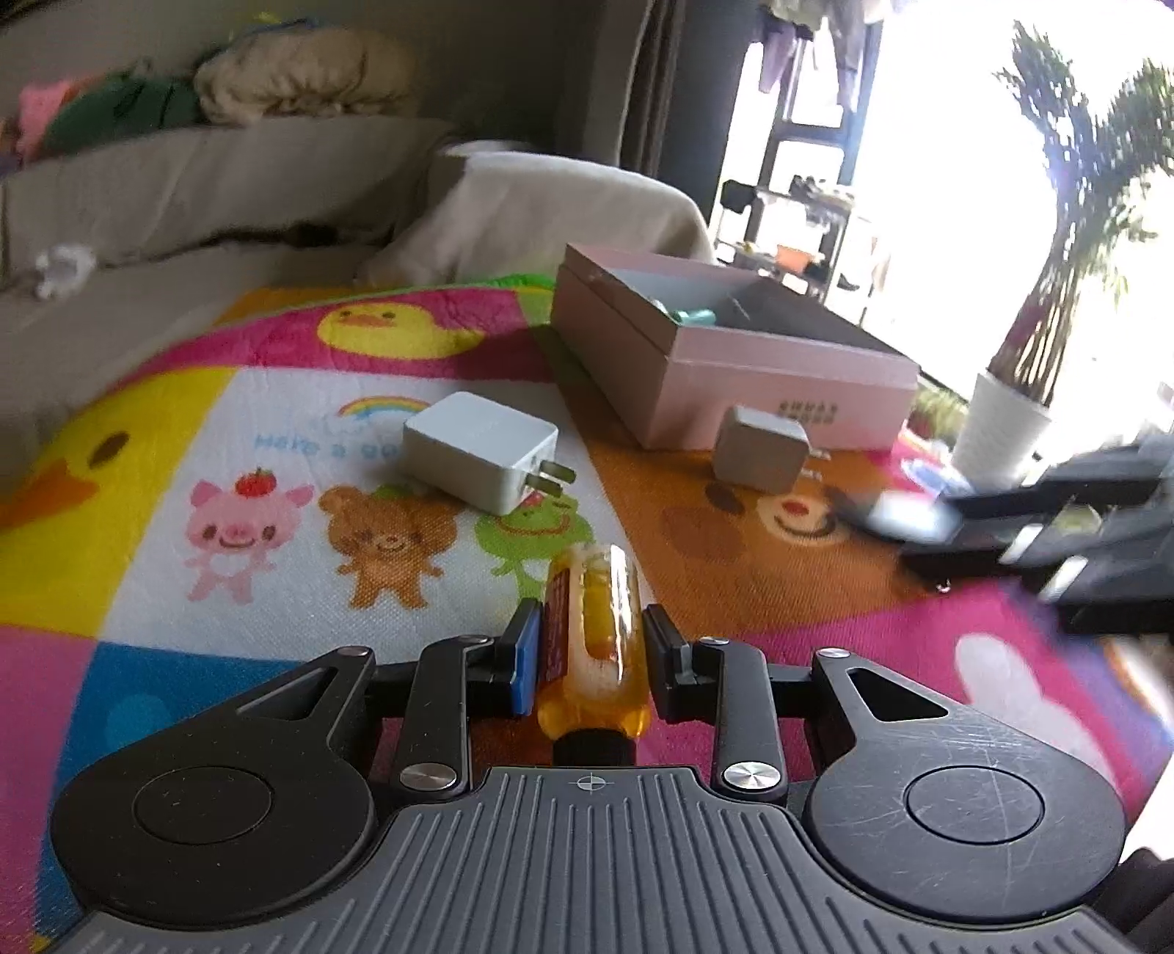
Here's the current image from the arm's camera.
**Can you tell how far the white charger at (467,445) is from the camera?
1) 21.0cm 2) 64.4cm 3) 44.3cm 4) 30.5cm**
1

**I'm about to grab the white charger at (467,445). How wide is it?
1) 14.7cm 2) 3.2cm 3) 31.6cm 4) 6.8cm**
4

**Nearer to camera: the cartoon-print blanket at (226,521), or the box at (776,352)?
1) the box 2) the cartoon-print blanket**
2

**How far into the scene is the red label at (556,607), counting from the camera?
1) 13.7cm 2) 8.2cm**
1

